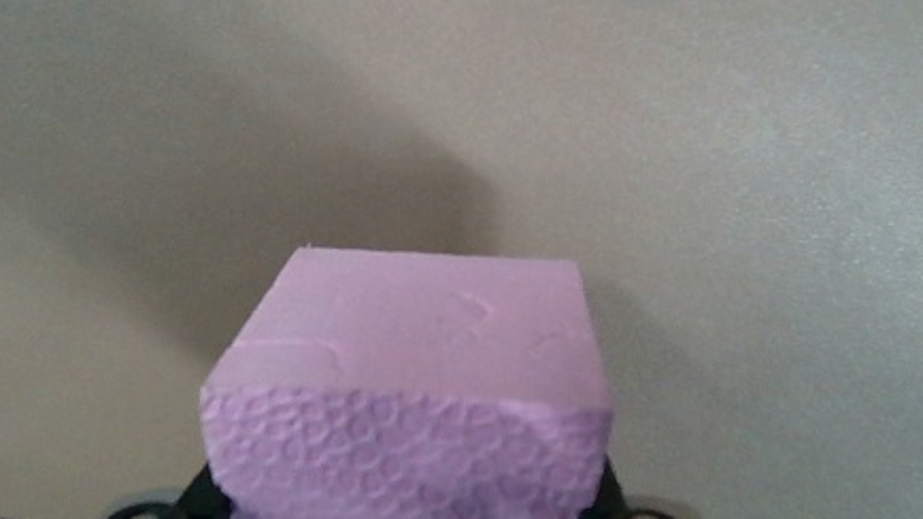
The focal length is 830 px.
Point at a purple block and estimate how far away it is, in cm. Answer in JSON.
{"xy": [409, 403], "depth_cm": 11.9}
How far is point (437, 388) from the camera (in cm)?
12.1
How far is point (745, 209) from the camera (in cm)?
20.8
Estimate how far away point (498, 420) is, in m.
0.119
